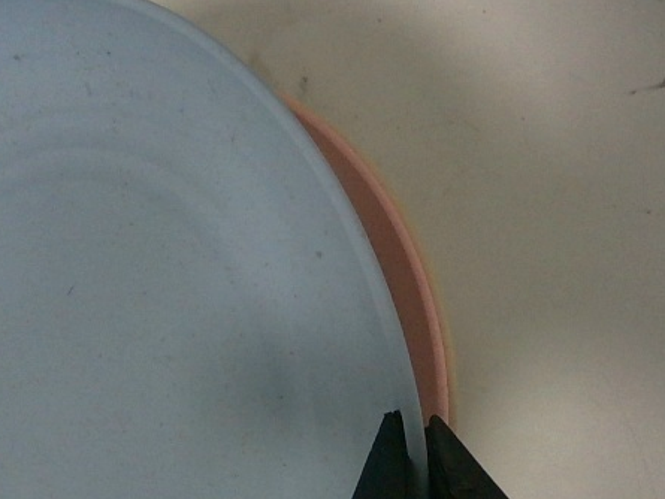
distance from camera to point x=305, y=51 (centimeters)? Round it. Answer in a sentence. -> From the lens, point x=305, y=51 is about 21 cm away.
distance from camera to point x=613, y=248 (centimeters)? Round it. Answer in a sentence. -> From the lens, point x=613, y=248 is about 17 cm away.
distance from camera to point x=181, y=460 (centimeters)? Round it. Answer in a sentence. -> From the lens, point x=181, y=460 is about 13 cm away.
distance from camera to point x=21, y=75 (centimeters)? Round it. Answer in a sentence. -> From the lens, point x=21, y=75 is about 15 cm away.
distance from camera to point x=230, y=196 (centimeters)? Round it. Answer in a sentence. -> From the lens, point x=230, y=196 is about 13 cm away.
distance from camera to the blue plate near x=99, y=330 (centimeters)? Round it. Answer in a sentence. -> From the lens, the blue plate near x=99, y=330 is about 14 cm away.
